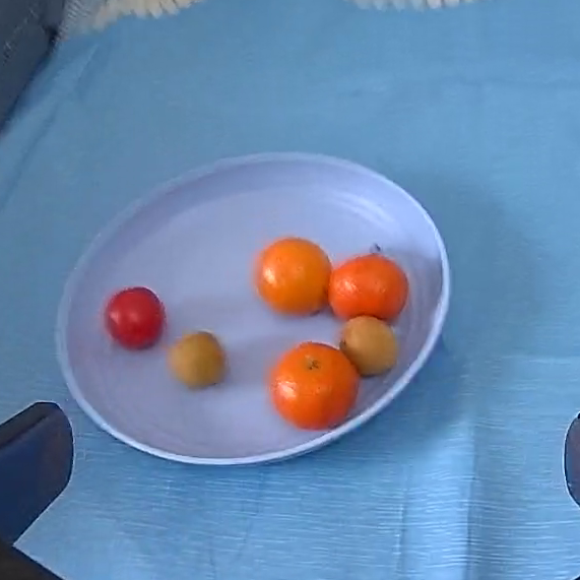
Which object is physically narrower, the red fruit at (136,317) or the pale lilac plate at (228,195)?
the red fruit

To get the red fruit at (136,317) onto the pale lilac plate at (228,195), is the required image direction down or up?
up

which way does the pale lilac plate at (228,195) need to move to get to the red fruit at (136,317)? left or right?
left

